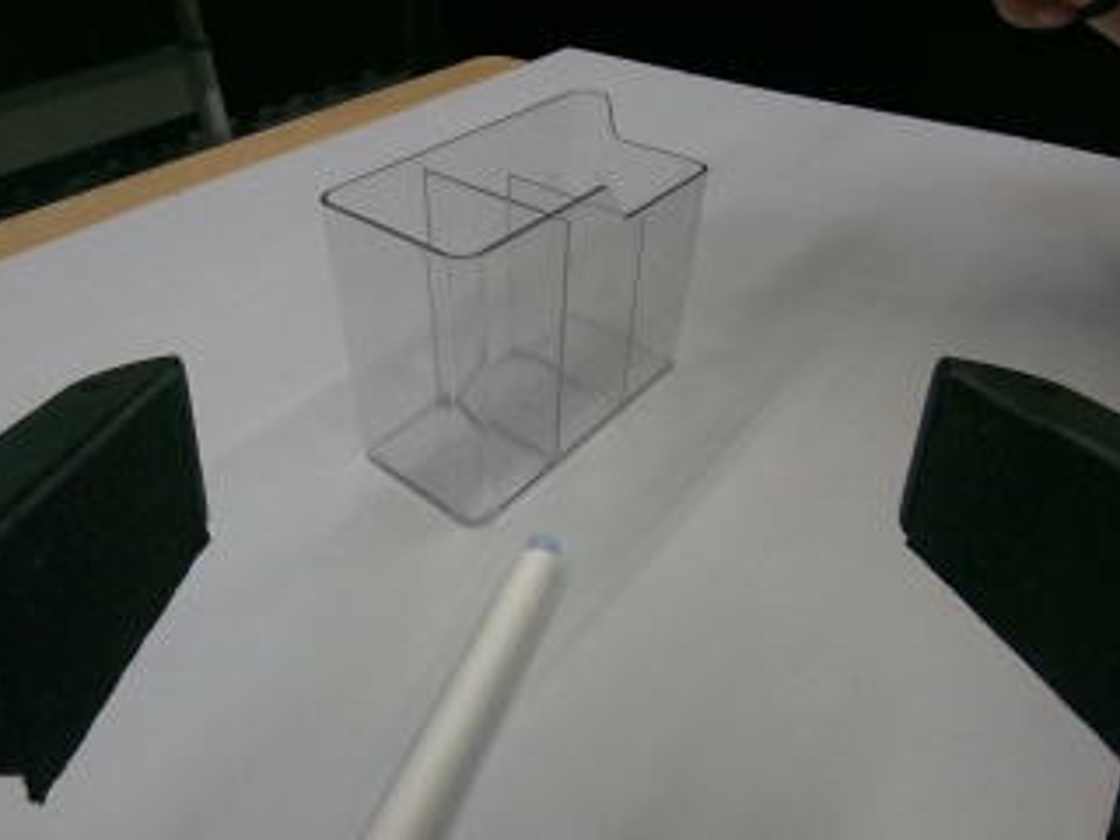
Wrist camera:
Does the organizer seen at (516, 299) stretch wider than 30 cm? No
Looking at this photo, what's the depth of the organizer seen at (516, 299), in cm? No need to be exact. 21
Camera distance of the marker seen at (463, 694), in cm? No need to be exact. 20
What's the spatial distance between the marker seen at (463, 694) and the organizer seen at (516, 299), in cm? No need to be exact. 11
